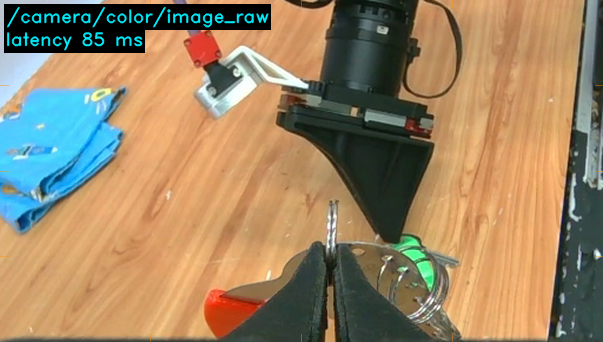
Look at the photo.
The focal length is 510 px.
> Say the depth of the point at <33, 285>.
Approximately 485 mm
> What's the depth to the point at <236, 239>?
Approximately 446 mm
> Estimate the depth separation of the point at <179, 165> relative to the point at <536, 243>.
Approximately 171 mm
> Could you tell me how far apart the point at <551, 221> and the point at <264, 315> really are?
Approximately 337 mm
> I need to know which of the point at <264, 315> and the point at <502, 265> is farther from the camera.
The point at <502, 265>
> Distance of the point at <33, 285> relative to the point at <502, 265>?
Approximately 417 mm
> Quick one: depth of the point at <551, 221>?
Approximately 367 mm
